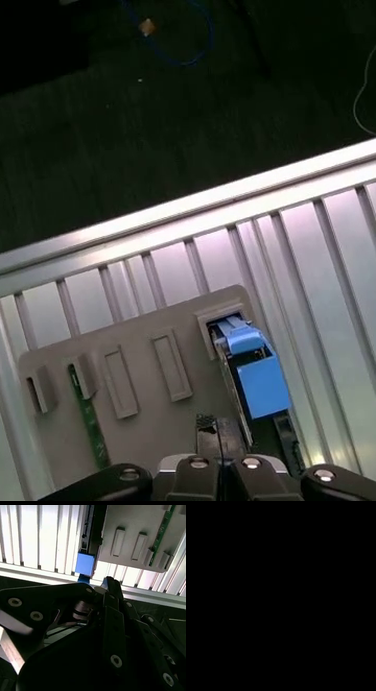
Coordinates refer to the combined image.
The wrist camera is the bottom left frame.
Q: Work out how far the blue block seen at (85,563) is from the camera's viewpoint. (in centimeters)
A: 19.0 cm
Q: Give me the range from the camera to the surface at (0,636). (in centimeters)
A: 8.1 cm
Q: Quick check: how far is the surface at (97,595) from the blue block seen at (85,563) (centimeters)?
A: 8.1 cm
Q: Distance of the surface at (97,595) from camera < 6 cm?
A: No
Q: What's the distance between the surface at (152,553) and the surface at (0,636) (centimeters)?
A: 30.2 cm
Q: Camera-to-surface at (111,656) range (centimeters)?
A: 6.7 cm
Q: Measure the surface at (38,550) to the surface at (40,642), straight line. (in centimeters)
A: 31.2 cm
